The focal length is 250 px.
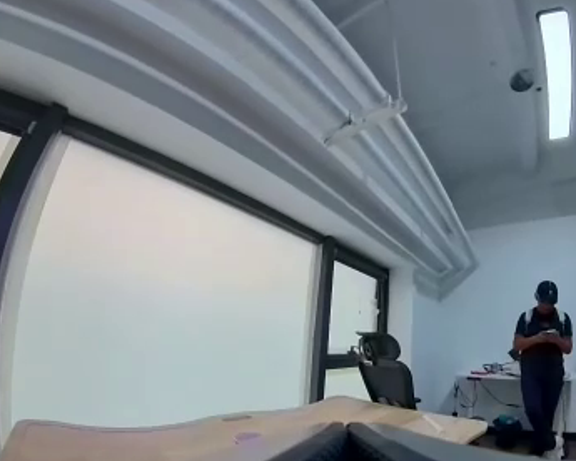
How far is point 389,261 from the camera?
2.15 metres

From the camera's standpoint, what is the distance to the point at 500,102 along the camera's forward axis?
6.236 ft

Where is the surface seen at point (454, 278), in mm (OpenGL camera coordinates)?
(2087, -530, -2684)

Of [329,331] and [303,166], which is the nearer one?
[303,166]

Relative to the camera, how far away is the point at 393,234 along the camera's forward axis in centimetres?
200.2

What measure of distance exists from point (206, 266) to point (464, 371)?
2.71m

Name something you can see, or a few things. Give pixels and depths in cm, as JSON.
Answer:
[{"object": "person", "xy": [543, 363], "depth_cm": 111.8}]

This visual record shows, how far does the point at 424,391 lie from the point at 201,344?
2.32m

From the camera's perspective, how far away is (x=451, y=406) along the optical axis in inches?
78.17

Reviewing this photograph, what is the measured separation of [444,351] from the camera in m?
2.37

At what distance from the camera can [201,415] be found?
1.00 m

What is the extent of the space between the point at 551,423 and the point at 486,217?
2.53 metres

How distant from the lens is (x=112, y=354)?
34.01 inches

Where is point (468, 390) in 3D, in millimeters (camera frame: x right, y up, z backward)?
(1754, -1531, -1734)

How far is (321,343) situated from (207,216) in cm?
101.8

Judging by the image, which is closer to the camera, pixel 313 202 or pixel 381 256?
pixel 313 202

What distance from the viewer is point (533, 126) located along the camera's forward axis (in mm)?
1896

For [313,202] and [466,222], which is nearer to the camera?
[313,202]
